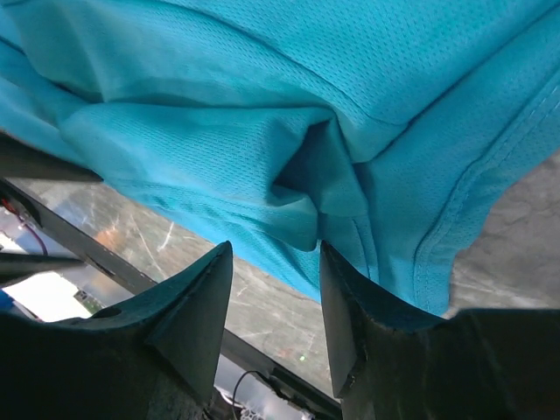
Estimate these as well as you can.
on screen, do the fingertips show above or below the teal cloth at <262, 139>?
below

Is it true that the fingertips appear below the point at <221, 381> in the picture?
nope

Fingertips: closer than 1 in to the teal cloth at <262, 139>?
nope

